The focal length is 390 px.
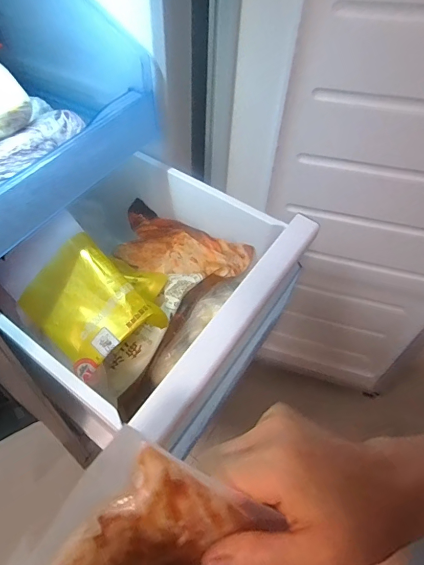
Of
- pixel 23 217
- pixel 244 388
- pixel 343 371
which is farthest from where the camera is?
pixel 244 388

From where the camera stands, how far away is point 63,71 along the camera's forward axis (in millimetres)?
463

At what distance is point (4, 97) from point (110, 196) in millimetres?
215

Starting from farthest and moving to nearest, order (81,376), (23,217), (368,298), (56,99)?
(368,298), (56,99), (81,376), (23,217)

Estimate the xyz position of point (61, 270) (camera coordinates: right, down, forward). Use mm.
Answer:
(-165, -13, 406)

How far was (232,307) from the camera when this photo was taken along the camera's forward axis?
1.154 feet

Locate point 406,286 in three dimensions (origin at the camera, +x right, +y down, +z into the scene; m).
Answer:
(0.272, 0.004, 0.589)

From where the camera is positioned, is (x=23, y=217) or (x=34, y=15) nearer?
(x=23, y=217)

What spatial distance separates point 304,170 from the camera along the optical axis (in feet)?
1.604

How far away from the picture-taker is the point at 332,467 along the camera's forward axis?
228 millimetres

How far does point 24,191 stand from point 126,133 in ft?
0.475

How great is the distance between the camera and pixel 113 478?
198 mm

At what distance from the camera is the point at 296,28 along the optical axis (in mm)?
365

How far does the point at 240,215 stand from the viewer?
0.462m

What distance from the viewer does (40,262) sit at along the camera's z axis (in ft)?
1.354

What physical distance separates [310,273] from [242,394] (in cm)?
42.1

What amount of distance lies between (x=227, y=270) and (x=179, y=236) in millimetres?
85

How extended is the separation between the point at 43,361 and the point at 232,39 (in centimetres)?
36.5

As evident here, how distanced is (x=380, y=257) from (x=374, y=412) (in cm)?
52.6

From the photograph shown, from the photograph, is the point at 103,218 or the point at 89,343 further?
the point at 103,218

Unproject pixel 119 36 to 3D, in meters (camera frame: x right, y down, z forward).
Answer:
(-0.097, -0.259, 0.383)

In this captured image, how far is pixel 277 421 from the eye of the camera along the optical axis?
0.808 ft

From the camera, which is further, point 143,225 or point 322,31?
point 143,225
